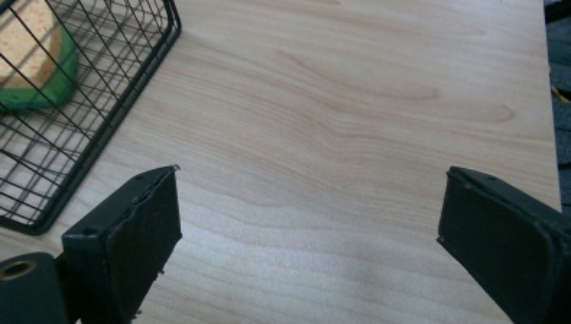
Camera-to-point x=550, y=167 range (cm)? Roughly is fine.
~16 cm
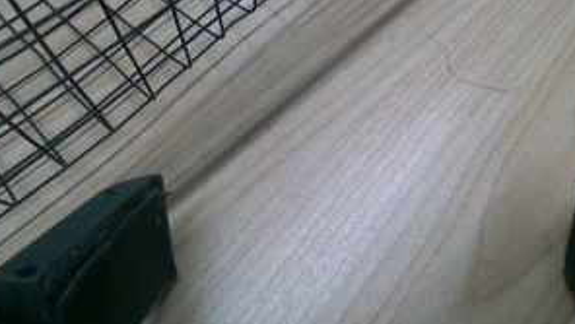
Camera-to-point x=546, y=231 range (cm)? Roughly is fine.
~10 cm
